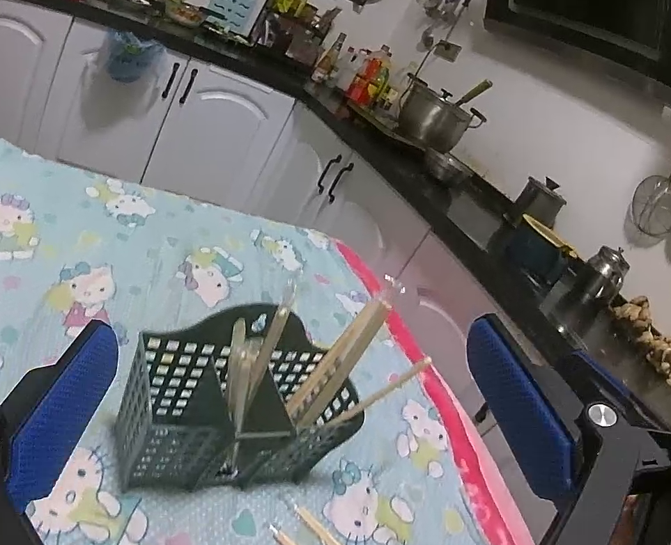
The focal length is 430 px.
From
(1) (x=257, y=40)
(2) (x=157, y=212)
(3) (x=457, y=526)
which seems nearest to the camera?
(3) (x=457, y=526)

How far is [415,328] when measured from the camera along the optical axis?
2.826ft

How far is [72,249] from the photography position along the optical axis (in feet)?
1.487

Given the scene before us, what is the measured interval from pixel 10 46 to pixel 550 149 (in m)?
1.752

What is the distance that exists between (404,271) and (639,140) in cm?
81.5

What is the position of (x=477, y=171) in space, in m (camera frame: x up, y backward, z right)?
(0.348, -1.461, 0.518)

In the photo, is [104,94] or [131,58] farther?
[104,94]

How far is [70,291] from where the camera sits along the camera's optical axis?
1.326ft

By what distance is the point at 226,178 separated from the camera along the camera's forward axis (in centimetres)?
152.2

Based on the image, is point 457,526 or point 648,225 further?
point 648,225

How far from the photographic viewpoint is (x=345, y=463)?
43.3 cm

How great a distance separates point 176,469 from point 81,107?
1.287 meters

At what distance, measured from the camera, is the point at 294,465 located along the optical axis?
1.181 feet

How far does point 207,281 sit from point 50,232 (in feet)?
0.722

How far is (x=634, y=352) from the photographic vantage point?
0.793 meters

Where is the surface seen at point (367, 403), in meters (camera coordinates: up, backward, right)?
(-0.106, -0.335, 0.027)

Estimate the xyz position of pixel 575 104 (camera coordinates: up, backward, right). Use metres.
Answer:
(0.503, -1.152, 0.791)

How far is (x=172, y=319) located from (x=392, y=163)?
2.281 feet

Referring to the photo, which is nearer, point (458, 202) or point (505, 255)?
point (505, 255)

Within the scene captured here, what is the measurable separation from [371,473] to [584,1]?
1.355 m

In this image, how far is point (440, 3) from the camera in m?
1.664

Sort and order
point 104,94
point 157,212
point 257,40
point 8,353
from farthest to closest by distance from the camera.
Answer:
1. point 257,40
2. point 104,94
3. point 157,212
4. point 8,353

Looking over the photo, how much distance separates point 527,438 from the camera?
0.086 meters
